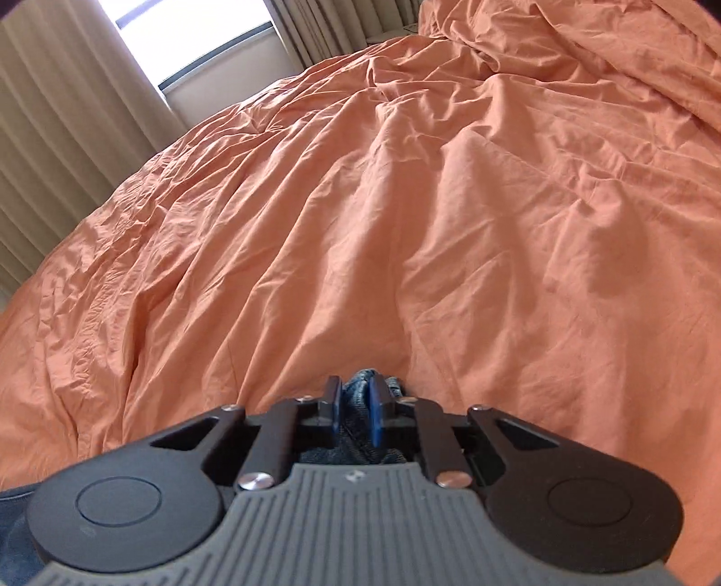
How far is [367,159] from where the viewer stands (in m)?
0.304

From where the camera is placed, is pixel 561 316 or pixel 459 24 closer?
pixel 561 316

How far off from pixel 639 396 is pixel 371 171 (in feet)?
0.859

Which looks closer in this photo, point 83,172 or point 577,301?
point 577,301

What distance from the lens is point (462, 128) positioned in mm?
285

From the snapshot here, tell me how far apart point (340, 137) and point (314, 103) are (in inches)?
7.56

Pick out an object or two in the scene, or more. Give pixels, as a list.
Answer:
- denim (364, 377)

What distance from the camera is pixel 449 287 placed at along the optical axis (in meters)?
0.194

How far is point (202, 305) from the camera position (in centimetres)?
25.4

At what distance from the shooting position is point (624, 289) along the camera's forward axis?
14.3 cm

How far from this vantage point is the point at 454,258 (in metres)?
0.201

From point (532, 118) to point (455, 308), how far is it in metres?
0.229

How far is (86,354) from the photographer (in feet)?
0.968

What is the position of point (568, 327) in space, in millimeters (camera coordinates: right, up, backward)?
(109, -12, -150)

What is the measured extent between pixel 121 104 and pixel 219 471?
1.435 metres

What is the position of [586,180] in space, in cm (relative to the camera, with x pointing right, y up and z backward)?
(17.1, 9.3, -19.6)

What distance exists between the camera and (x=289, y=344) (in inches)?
8.47

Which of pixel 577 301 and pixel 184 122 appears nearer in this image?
pixel 577 301
